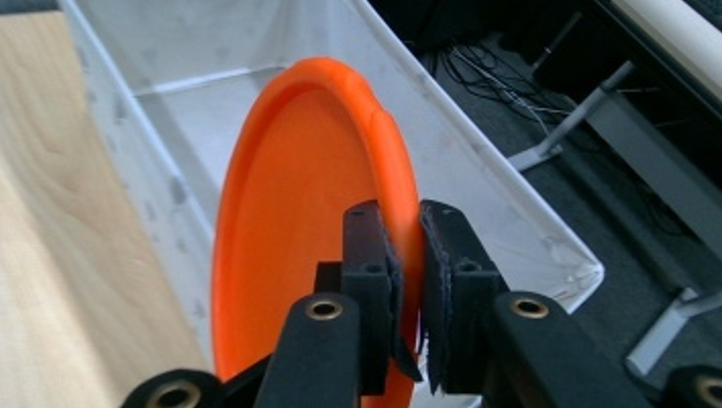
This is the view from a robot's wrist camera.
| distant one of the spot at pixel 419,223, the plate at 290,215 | The plate at 290,215. |
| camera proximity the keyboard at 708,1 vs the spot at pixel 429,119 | The spot at pixel 429,119. |
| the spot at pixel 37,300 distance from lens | 39 cm. |
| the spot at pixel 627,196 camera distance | 185 cm. |
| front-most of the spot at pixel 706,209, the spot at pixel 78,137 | The spot at pixel 78,137. |
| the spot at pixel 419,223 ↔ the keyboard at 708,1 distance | 134 cm. |
